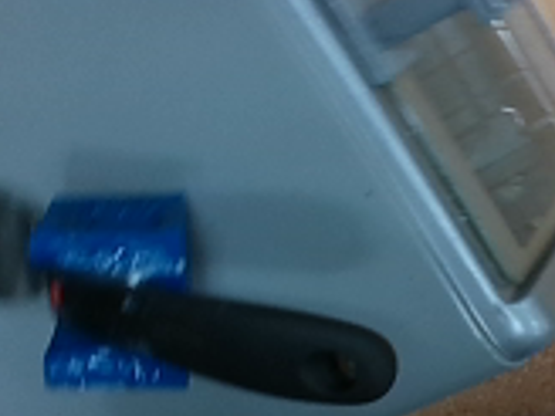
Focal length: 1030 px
closer to viewer point column 235, row 414 vs point column 492, row 387 = Point column 235, row 414
point column 512, row 221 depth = 332 mm
camera-to-point column 8, row 194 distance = 341 mm
point column 245, row 15 distance to camera = 300 mm
point column 407, row 383 camera distance = 326 mm
